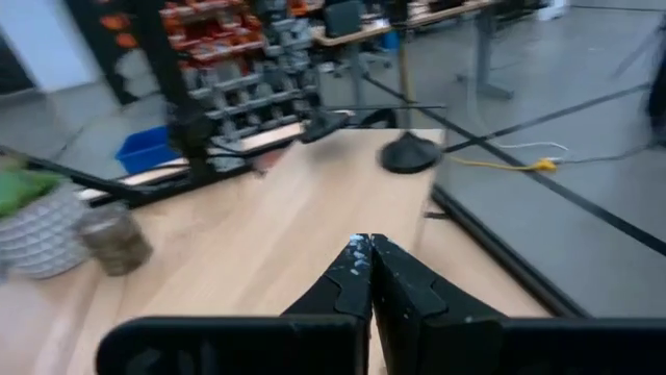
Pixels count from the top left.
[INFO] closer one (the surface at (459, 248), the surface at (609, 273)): surface at (459, 248)
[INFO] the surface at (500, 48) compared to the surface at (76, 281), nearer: surface at (76, 281)
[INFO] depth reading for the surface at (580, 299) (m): 1.27
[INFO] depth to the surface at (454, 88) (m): 3.46
